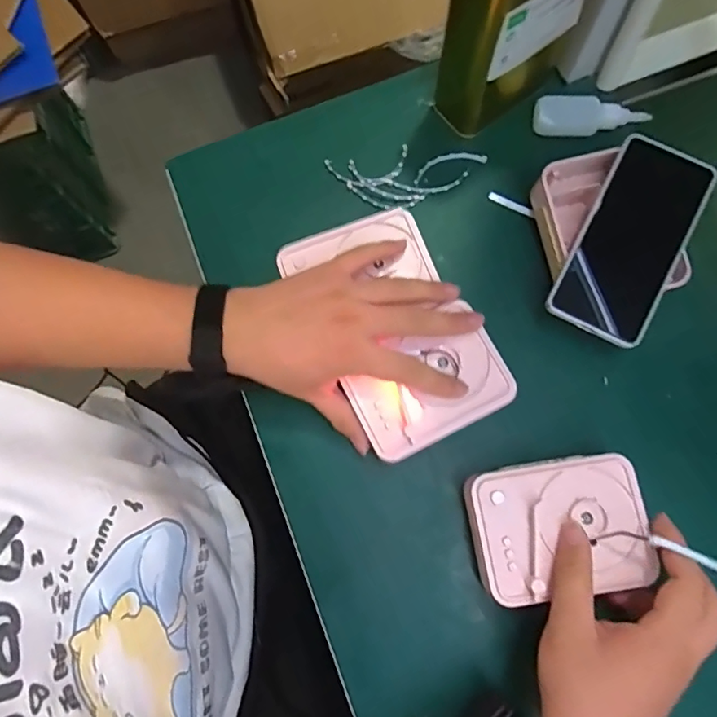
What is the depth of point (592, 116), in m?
0.487
